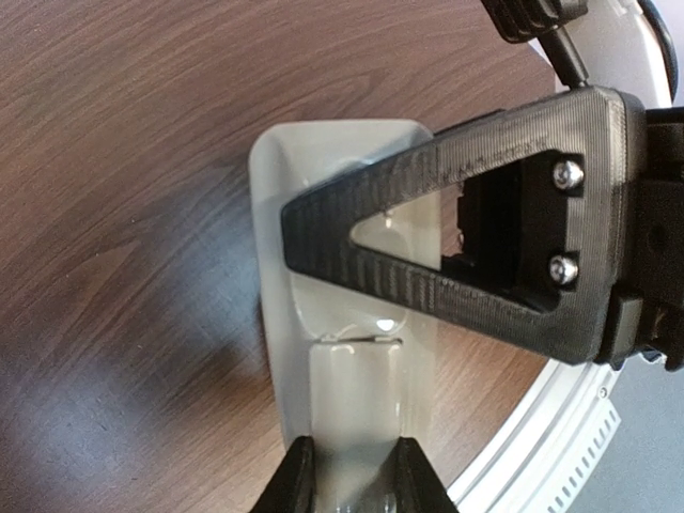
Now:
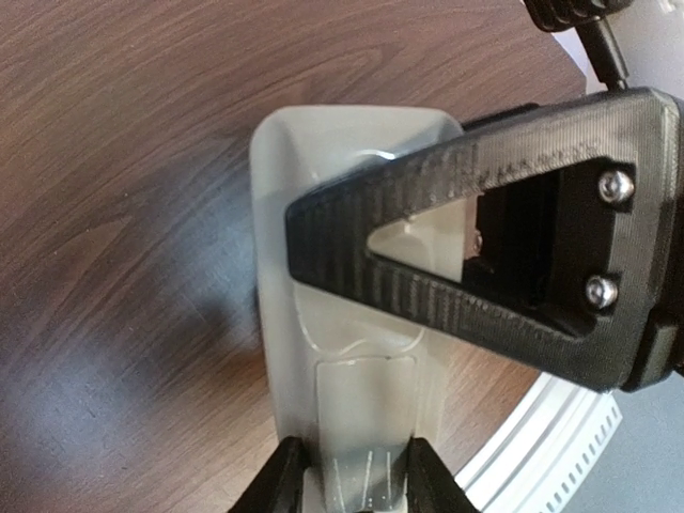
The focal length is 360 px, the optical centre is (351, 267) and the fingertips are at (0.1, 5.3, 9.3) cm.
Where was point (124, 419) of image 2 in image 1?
[134, 432]
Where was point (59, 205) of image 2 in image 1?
[69, 231]
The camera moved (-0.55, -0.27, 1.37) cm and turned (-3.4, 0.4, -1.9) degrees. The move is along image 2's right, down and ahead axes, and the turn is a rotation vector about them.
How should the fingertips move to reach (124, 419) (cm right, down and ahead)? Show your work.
Match in image 1: (134, 432)
Lens distortion: too large to triangulate
Depth by eye: about 16.9 cm
Right of the camera: about -13.3 cm
Down from the camera: about 8.9 cm
From the fingertips = (right, down, depth) - fingertips = (-13.3, 8.9, 16.9) - (0.1, 5.3, 9.3) = (-13.4, 3.6, 7.6) cm
Between the fingers? no
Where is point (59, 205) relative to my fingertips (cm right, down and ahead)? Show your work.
Match in image 1: (69, 231)
Lens distortion: too large to triangulate
Depth by eye: about 17.5 cm
Right of the camera: about -18.6 cm
Down from the camera: about -3.9 cm
From the fingertips = (right, down, depth) - fingertips = (-18.6, -3.9, 17.5) - (0.1, 5.3, 9.3) = (-18.7, -9.2, 8.2) cm
Between the fingers? no
